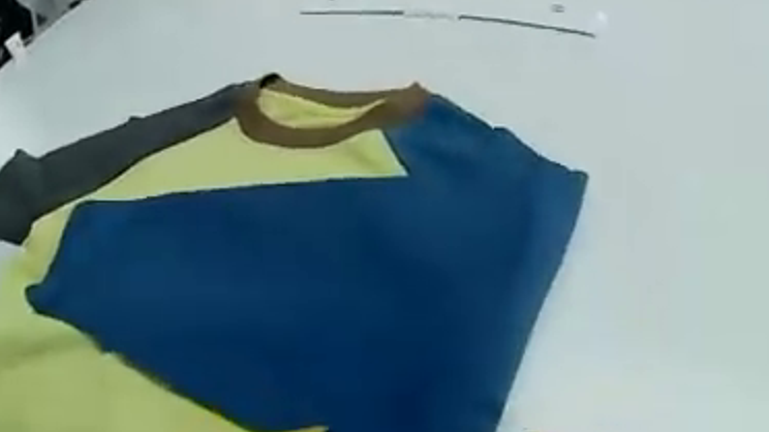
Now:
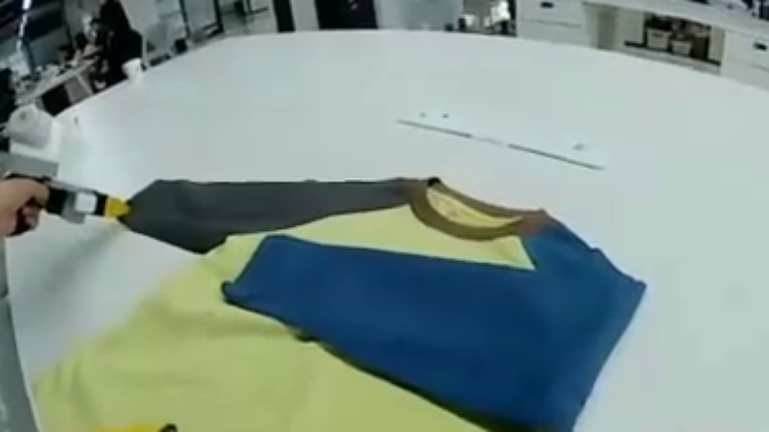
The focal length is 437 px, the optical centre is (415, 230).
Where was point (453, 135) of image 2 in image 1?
[377, 15]
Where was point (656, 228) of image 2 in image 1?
[696, 111]
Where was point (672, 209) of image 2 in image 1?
[704, 83]
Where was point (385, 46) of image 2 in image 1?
out of view
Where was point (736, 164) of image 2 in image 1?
[748, 24]
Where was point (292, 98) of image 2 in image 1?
[169, 22]
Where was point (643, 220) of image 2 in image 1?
[676, 100]
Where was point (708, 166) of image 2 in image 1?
[719, 26]
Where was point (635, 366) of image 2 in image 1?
[744, 351]
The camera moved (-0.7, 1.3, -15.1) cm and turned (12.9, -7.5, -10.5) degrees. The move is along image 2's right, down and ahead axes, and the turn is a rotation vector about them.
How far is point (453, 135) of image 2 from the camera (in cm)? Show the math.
Match in image 1: (377, 15)
Lens distortion: too large to triangulate
Depth by eye ≈ 55.9 cm
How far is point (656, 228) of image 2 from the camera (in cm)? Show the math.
Match in image 1: (696, 111)
Lens distortion: too large to triangulate
Depth by eye ≈ 36.7 cm
